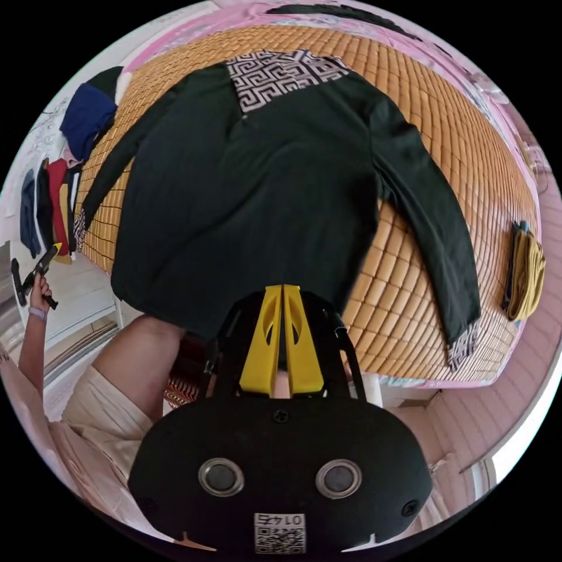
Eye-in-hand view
What's the distance to point <218, 234> from the camera position? Measure in cm. No need to be exact. -> about 22 cm
In this picture, how far from the camera is point <236, 204>? Measure in cm. No need to be exact. -> about 21 cm
Looking at this photo, what's the depth of point <271, 154>? Measure in cm. No need to be exact. -> about 18 cm
depth of point <328, 252>
Measure in cm. No need to be exact. -> about 22 cm
